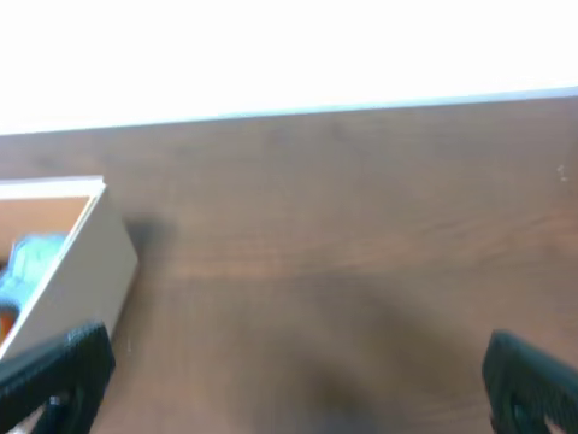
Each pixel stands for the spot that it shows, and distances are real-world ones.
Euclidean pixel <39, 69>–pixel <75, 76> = 49 millimeters.
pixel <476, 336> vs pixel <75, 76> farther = Pixel <75, 76>.
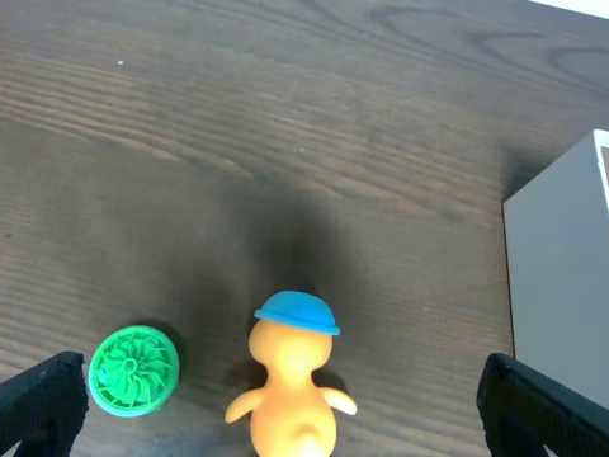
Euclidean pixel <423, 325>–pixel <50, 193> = 298 millimeters.
